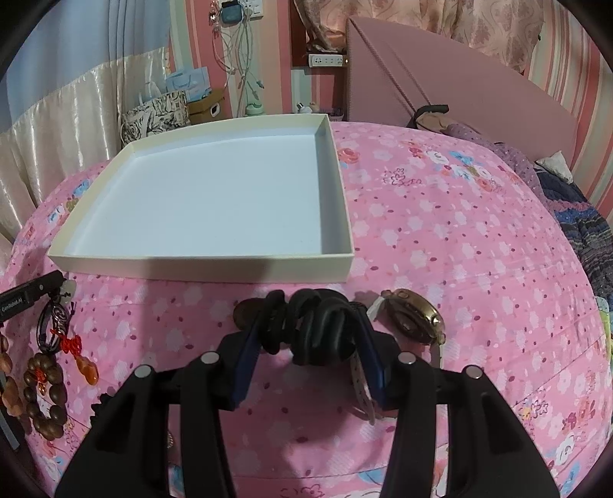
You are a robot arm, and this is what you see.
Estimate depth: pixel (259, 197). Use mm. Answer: Roughly 225 mm.
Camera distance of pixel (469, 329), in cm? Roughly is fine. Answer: Roughly 13 cm.
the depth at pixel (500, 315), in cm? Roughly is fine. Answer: Roughly 14 cm.
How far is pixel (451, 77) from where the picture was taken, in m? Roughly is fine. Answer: Roughly 0.70 m.
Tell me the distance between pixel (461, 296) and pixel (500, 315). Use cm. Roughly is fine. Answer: Roughly 4 cm.
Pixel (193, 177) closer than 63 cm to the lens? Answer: Yes.
